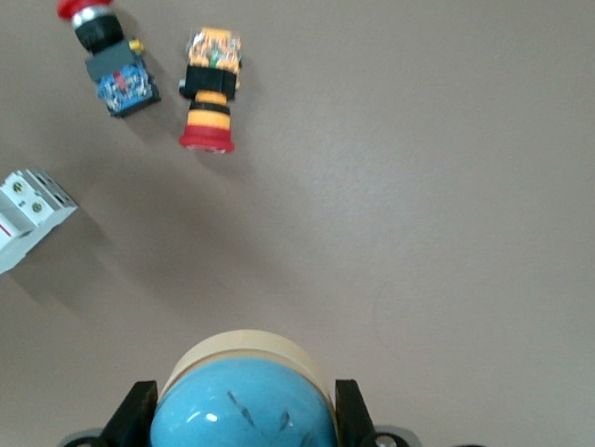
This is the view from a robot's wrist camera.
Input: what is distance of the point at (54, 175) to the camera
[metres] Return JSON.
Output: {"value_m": 0.318}
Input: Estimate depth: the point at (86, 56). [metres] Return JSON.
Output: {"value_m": 0.308}
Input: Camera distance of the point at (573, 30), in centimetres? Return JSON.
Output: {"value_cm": 33.0}
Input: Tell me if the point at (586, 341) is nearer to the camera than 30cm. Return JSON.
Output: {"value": false}
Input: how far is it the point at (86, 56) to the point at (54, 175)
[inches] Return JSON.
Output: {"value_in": 3.5}
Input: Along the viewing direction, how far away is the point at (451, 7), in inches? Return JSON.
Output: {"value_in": 12.7}
